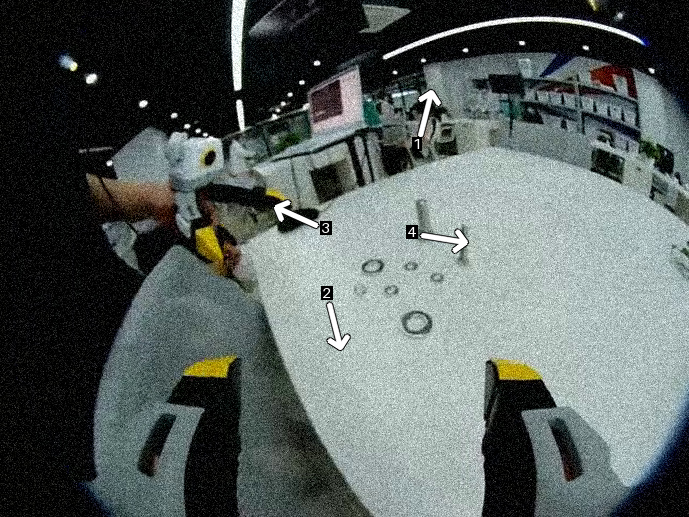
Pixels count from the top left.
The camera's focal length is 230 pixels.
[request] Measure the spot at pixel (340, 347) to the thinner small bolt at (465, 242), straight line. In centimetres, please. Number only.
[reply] 20.3
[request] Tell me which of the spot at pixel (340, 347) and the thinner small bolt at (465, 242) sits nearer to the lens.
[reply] spot at pixel (340, 347)
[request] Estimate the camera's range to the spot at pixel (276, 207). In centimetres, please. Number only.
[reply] 32.4
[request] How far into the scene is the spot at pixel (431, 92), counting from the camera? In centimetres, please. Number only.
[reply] 315.4
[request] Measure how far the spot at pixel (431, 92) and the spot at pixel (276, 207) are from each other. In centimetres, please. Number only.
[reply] 445.6
